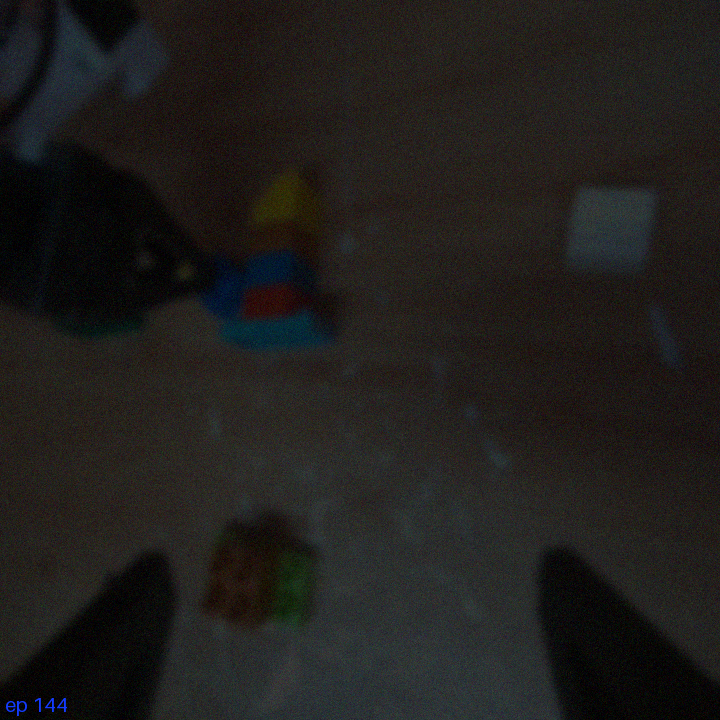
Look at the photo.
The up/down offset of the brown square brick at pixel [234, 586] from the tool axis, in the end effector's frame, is 122 mm down.
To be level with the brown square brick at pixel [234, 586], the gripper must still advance 80 mm.
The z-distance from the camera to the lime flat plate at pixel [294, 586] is 228 mm.
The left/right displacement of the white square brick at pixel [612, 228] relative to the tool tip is 116 mm right.
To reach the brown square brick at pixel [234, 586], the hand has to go left.
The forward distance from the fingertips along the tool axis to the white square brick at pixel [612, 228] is 134 mm.
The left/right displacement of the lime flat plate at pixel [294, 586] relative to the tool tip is 33 mm left.
